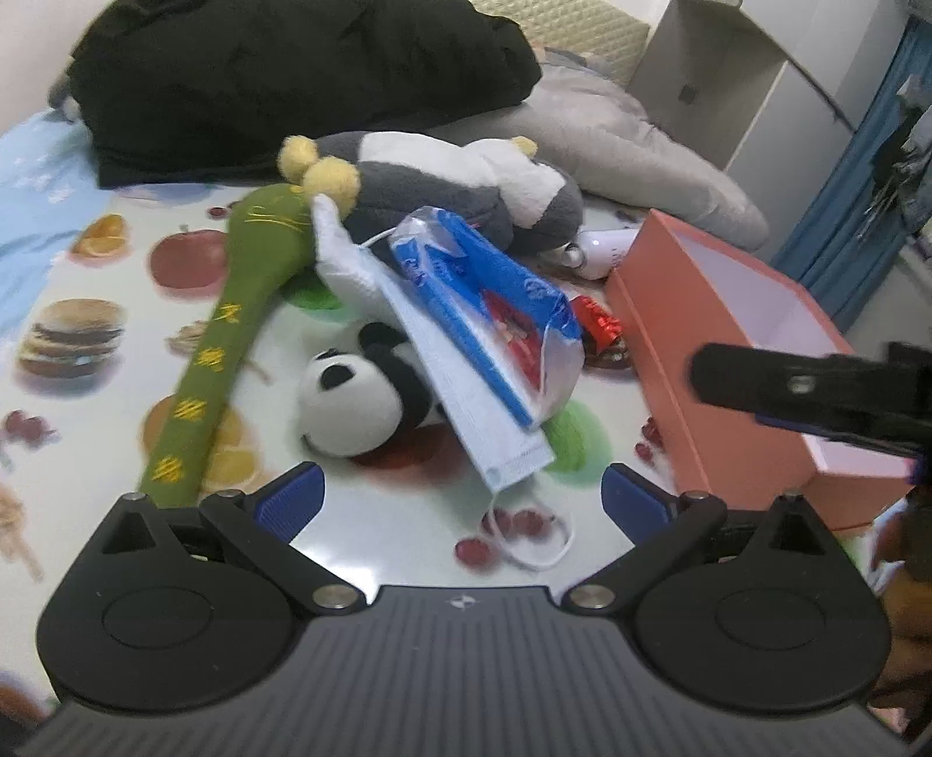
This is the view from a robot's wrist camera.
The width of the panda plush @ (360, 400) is three inches.
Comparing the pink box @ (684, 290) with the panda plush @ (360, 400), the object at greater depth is the pink box.
